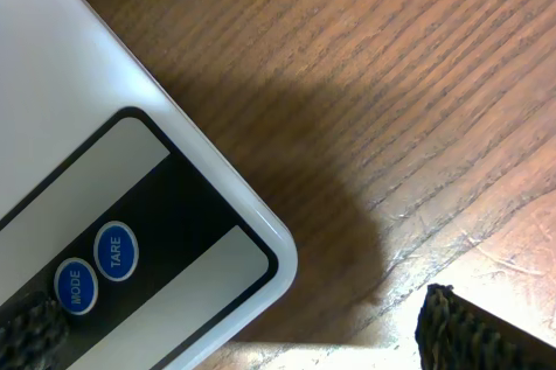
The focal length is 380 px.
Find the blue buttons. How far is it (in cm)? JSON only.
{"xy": [116, 251], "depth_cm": 9.2}
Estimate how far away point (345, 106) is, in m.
0.107
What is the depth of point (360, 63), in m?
0.106
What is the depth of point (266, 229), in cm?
9.4
